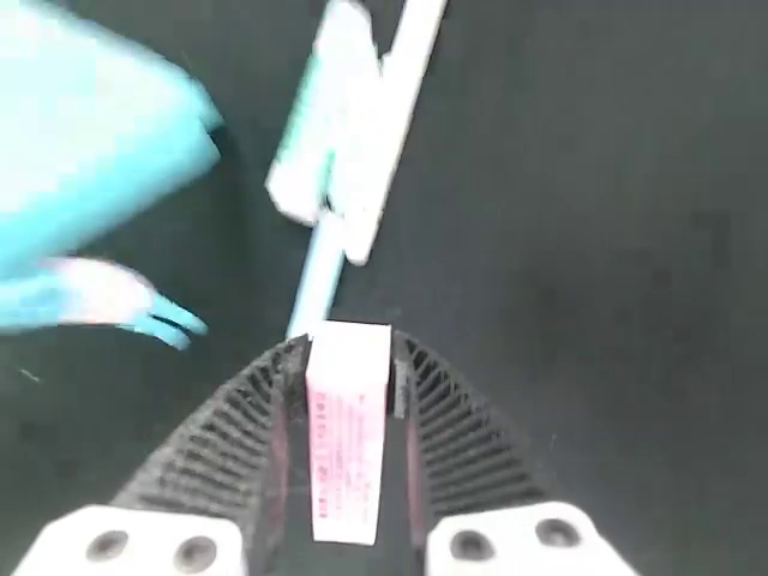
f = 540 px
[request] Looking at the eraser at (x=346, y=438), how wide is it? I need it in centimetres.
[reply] 1.8 centimetres
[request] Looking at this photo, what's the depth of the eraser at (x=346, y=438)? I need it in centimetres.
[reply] 12.7 centimetres
